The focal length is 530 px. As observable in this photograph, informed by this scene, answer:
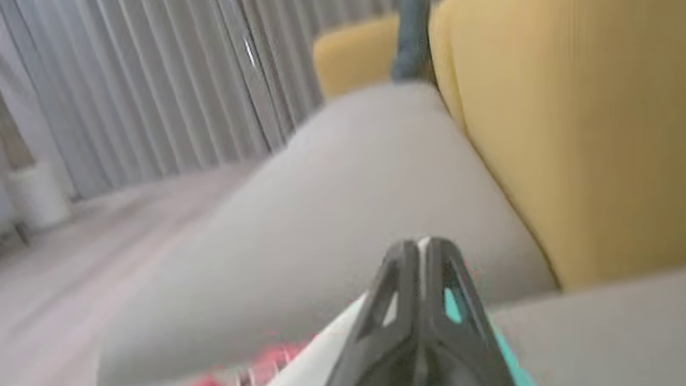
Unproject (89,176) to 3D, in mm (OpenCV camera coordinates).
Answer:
(-1811, -114, 4096)

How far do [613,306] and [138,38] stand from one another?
12.949ft

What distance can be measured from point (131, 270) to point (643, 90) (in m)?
2.009

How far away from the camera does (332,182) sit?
0.971 metres

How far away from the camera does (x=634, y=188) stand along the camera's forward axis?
18.28 inches

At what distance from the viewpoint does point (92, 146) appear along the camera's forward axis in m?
4.032

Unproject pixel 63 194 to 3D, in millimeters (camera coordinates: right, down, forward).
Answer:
(-1729, 15, 3558)

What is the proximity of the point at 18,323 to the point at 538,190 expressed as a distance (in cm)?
189.1

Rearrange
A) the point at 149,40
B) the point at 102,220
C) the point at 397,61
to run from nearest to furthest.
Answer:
the point at 397,61 < the point at 102,220 < the point at 149,40

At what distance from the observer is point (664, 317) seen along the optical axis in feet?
1.064

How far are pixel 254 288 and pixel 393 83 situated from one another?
206.5cm

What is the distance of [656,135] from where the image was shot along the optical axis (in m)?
0.444

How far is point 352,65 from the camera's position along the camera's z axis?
2.799 m

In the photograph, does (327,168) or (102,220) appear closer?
(327,168)

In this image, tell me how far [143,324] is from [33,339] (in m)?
1.289

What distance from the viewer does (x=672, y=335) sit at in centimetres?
30.5

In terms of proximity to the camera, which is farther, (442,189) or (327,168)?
(327,168)

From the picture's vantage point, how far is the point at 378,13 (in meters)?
3.638

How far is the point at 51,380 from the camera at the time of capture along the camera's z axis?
1407 millimetres

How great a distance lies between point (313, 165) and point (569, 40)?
2.473ft

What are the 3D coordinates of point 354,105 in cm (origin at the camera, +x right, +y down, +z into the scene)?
(4.8, -34.1, 209.7)

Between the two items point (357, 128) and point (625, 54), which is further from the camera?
point (357, 128)

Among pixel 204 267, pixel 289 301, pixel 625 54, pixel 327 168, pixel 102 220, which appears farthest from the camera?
pixel 102 220
